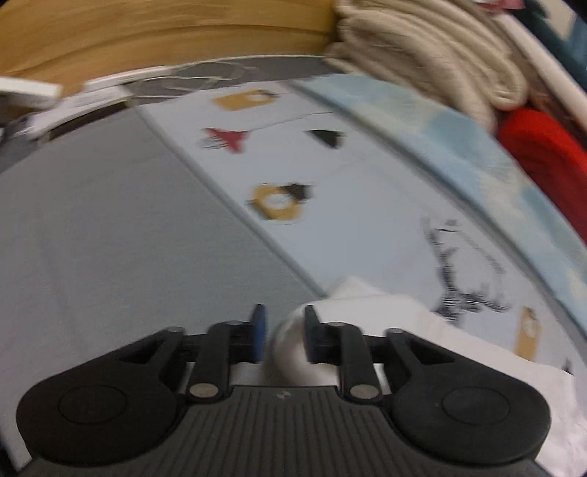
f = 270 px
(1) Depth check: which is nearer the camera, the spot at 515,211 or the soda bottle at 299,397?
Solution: Not in the image.
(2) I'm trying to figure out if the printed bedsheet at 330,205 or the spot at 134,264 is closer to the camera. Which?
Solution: spot at 134,264
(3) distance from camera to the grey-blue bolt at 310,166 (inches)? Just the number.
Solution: No grey-blue bolt in view.
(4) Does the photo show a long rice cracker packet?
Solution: Nope.
